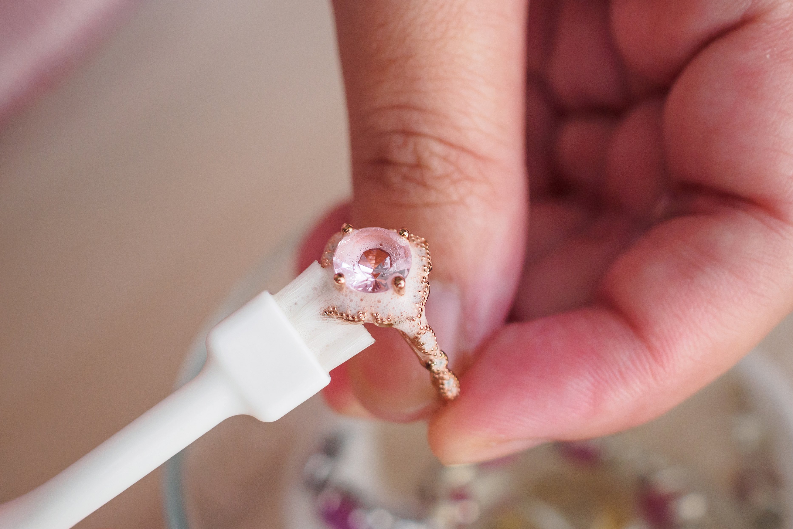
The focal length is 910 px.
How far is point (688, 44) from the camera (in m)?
0.133
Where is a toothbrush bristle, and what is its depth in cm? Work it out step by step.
Location: (313, 321)
Endpoints: (294, 279), (348, 358)
Apparent size = √((348 − 294)² + (358 − 279)²) = 96 px
True size ≈ 1.0 cm
Depth = focal length × true size / apparent size = 910 × 1.0 / 96 = 9.5 cm
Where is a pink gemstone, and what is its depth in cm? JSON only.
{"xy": [372, 258], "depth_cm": 10.0}
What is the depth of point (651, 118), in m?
0.150
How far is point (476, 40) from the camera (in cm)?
11.6
